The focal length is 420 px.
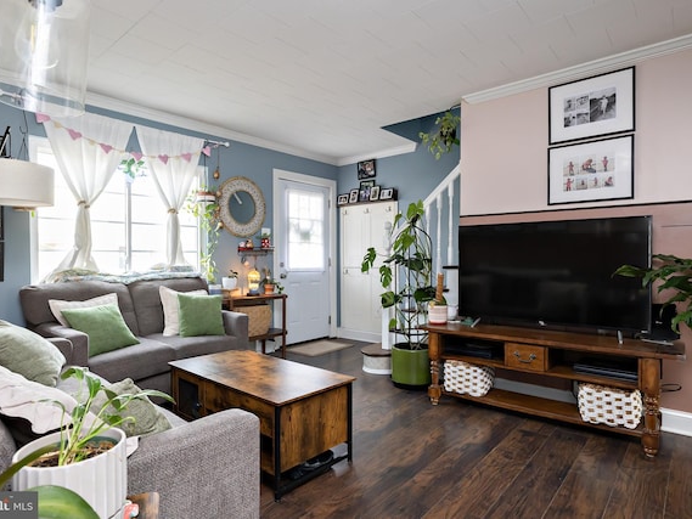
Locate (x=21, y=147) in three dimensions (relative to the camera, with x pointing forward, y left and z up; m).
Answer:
(3.27, 2.57, 0.89)

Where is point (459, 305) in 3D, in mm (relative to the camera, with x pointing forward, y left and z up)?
(3464, -939, -384)

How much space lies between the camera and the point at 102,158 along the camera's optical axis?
3.67 m

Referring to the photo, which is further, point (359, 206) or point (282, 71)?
point (359, 206)

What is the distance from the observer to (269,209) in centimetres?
511

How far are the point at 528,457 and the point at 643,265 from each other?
1429 millimetres

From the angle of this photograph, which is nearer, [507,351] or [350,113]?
[507,351]

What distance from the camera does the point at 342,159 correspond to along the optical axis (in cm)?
595

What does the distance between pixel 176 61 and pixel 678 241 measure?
3.65 metres

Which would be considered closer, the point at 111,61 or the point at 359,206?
the point at 111,61

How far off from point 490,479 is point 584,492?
0.43 metres

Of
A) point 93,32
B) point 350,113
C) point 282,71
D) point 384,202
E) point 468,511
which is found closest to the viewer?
point 468,511

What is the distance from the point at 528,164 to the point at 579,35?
0.95 metres

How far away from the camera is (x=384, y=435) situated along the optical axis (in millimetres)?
2676

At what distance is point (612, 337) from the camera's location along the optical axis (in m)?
2.84

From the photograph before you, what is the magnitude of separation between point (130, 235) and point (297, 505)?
3040mm

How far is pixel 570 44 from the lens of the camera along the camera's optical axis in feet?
9.05

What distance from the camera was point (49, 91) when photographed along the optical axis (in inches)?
49.6

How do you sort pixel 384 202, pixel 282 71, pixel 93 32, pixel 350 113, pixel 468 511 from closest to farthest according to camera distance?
pixel 468 511 → pixel 93 32 → pixel 282 71 → pixel 350 113 → pixel 384 202

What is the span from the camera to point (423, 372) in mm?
3515

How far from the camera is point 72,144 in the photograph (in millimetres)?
3476

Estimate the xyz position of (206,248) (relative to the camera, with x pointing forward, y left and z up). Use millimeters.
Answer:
(4469, 1509, 119)

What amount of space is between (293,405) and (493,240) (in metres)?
2.08
